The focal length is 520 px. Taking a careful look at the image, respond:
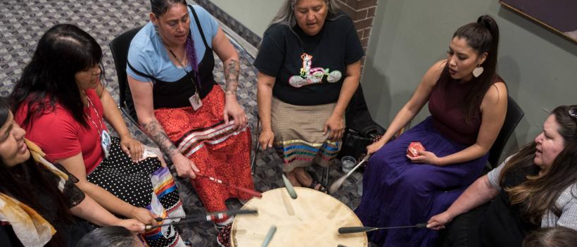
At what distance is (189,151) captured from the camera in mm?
2810

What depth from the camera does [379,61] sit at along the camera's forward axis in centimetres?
358

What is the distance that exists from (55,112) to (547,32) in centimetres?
234

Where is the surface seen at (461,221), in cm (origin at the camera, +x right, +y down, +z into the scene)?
(84, 47, 251)

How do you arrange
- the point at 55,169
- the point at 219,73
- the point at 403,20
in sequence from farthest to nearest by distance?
the point at 219,73
the point at 403,20
the point at 55,169

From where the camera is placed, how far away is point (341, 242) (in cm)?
217

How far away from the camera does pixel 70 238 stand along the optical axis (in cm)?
216

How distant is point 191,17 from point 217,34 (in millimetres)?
222

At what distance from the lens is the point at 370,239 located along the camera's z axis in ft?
9.75

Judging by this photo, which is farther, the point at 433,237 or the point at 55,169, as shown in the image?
the point at 433,237

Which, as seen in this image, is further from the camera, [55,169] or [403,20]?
[403,20]

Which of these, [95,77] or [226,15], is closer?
[95,77]

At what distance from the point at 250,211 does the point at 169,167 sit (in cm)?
124

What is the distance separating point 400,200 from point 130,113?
5.06 feet

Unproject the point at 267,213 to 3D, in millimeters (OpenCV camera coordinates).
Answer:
(-92, 396, 2268)

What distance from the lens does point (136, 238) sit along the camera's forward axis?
1726 millimetres

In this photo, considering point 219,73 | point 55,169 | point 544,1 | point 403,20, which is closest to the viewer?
point 55,169

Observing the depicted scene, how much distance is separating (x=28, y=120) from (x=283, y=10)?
1.41m

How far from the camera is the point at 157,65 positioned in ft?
8.79

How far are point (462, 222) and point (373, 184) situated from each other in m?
0.51

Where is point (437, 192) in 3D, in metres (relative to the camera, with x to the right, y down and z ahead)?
(0.76, 0.35, 2.67)

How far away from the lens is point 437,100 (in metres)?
2.75

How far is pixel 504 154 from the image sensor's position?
3062 mm
